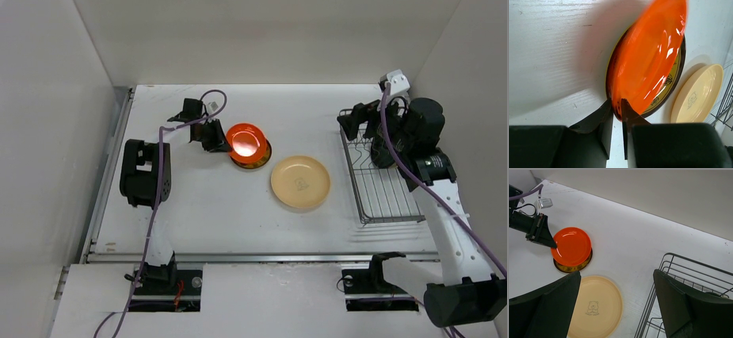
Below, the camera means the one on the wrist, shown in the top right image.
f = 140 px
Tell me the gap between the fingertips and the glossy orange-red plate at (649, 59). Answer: 7.2 cm
